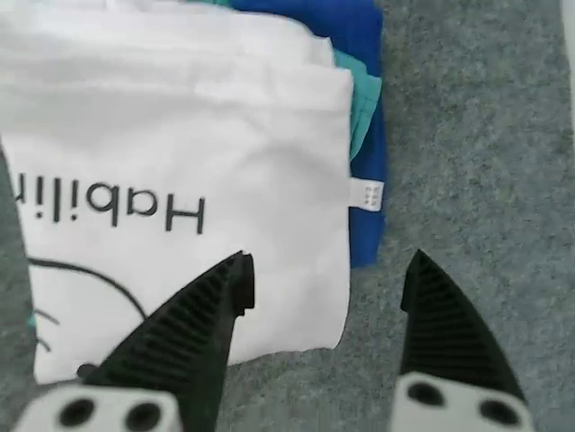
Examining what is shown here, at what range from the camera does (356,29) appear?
0.22 metres

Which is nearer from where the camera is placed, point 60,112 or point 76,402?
point 76,402

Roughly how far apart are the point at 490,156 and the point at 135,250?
24.9 centimetres

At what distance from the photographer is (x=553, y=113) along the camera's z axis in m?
0.31

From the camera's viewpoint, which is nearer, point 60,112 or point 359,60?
point 60,112

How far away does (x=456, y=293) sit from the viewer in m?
0.11

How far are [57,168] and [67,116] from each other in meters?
0.02

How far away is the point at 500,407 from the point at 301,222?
127 millimetres

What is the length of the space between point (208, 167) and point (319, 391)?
175mm

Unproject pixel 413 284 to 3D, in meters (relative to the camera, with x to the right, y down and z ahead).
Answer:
(0.036, 0.020, 0.113)

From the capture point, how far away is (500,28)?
28.6 centimetres

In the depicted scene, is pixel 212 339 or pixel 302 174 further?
pixel 302 174

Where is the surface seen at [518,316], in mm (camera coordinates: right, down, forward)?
(183, 82, 318)

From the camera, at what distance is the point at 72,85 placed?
143mm

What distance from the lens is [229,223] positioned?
18.8cm

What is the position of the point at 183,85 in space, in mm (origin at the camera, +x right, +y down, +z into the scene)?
(-36, -46, 151)

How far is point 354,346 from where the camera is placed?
27.5 centimetres

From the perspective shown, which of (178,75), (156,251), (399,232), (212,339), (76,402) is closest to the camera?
(76,402)

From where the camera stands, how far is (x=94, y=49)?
0.14 meters

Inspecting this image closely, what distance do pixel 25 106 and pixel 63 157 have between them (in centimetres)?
2.3

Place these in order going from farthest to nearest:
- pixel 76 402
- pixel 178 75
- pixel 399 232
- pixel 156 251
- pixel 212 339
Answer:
pixel 399 232 > pixel 156 251 > pixel 178 75 > pixel 212 339 > pixel 76 402

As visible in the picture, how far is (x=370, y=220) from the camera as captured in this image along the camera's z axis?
249 millimetres

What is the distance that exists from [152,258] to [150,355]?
99 mm
